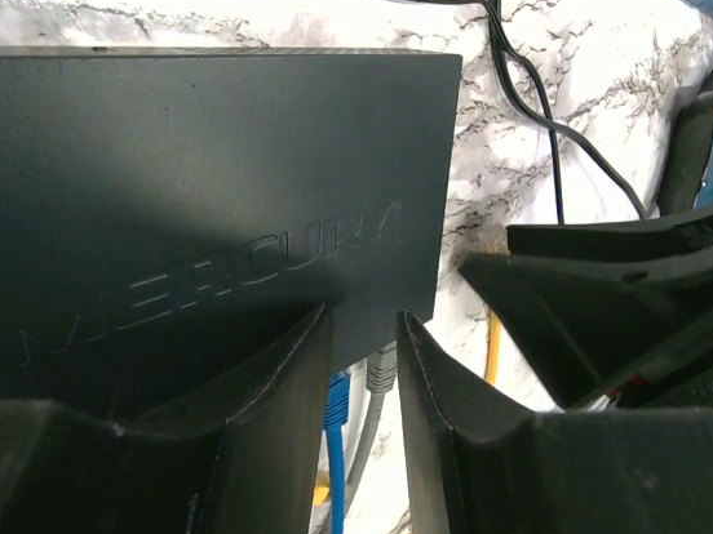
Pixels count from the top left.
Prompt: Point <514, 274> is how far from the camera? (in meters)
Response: 0.217

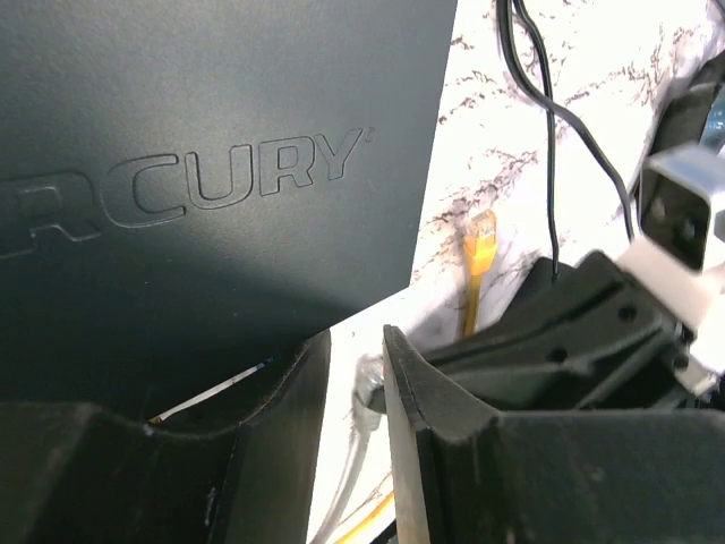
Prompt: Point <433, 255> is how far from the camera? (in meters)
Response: 0.204

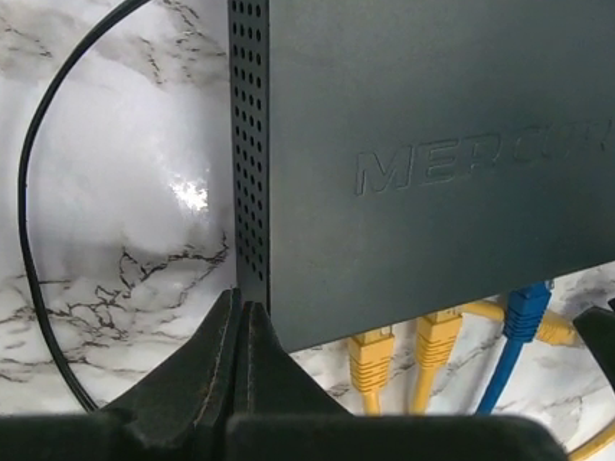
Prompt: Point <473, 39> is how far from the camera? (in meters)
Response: 0.141

